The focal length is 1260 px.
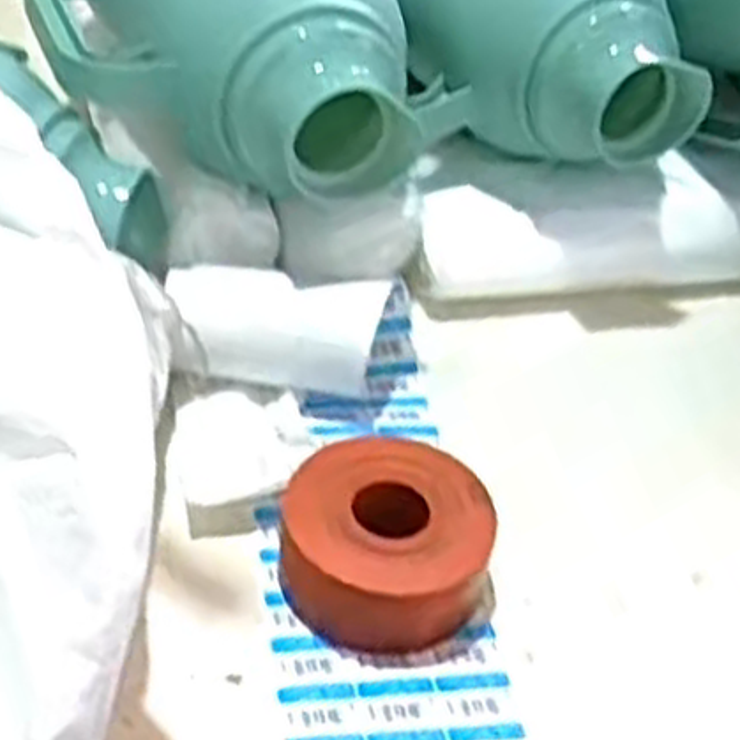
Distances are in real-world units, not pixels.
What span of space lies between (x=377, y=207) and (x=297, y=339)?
4.82 inches

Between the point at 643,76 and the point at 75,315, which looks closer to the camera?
the point at 75,315

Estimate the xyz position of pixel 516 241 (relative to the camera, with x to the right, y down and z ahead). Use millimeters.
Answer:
(90, -79, 775)

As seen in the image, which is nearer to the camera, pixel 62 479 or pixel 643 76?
pixel 62 479

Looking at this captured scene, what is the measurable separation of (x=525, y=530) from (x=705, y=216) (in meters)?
0.28

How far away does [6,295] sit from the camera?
39.3cm

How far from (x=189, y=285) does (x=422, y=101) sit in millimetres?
208

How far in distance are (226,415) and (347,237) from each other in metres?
0.15

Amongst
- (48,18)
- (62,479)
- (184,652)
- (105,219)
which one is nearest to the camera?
(62,479)

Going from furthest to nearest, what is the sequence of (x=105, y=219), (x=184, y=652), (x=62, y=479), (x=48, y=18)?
(x=48, y=18) > (x=105, y=219) > (x=184, y=652) > (x=62, y=479)

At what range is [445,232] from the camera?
2.528 feet

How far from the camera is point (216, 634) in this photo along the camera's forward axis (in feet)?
1.90

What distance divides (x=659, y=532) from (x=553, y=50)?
0.930ft

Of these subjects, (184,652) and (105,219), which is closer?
(184,652)

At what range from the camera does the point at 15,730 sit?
1.184 feet

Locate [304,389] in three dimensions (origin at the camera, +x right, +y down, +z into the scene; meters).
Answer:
(-0.036, 0.010, 0.689)

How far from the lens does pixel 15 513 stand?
0.37m

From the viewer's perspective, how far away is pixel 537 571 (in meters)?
0.63

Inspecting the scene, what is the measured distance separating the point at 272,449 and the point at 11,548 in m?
0.29

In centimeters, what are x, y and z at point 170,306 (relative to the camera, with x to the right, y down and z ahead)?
(-10.4, -3.3, 66.2)

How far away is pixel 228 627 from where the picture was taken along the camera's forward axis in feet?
1.91

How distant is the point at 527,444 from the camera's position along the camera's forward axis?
0.69m

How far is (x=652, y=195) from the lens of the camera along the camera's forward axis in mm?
809
